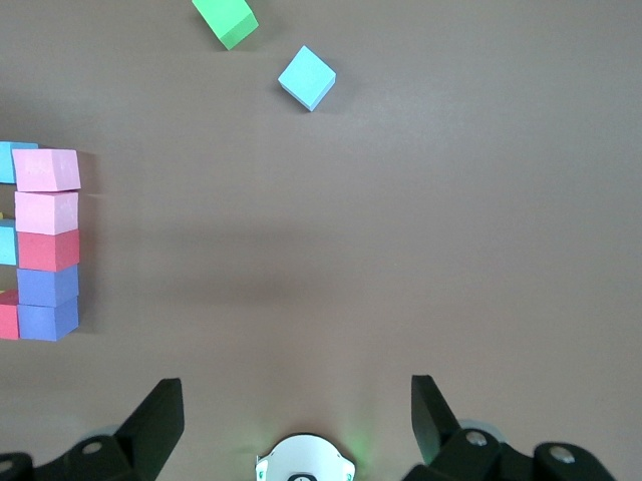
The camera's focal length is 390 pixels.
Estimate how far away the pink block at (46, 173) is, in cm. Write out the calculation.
Real size ~ 6.1 cm
Edge pixels: (46, 149), (46, 190)
Size in the image = 190 - 149 = 41 px
Depth = focal length * real size / size in the image = 390 * 6.1 / 41 = 58.0 cm
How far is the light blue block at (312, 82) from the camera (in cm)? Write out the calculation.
Real size ~ 6.5 cm
Edge pixels: (290, 63), (325, 93)
Size in the image = sqrt((325 - 290)**2 + (93 - 63)**2) = 46 px
Depth = focal length * real size / size in the image = 390 * 6.5 / 46 = 55.1 cm
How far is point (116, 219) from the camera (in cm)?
65.4
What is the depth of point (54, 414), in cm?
72.9
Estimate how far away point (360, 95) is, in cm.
61.0
